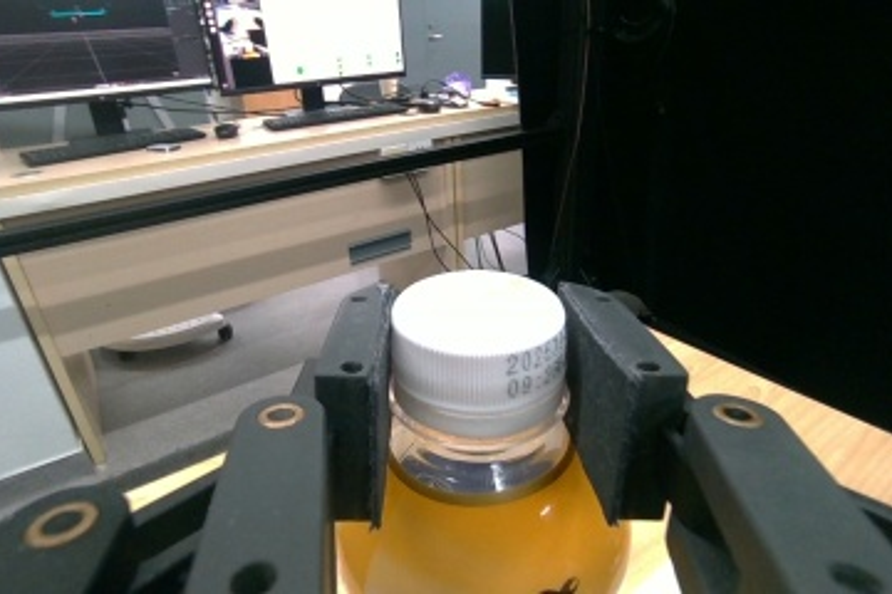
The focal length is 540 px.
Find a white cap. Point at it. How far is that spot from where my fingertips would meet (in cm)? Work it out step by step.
Where the fingertips would meet: pixel (465, 332), depth ≈ 11.4 cm
White cap: pixel (447, 355), depth ≈ 7.4 cm
Forward = object depth - fingertip depth = 7.4 - 11.4 = -4.0 cm
Right of the fingertips ≈ -0.6 cm
Down from the fingertips ≈ 0.0 cm
Total distance = √(forward² + right² + down²) = √((-4.0)² + (-0.6)² + 0.0²) = 4.0 cm
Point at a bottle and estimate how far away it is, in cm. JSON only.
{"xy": [496, 528], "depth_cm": 8.0}
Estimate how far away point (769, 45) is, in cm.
118.8
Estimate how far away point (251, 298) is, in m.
1.495
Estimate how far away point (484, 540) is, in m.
0.080
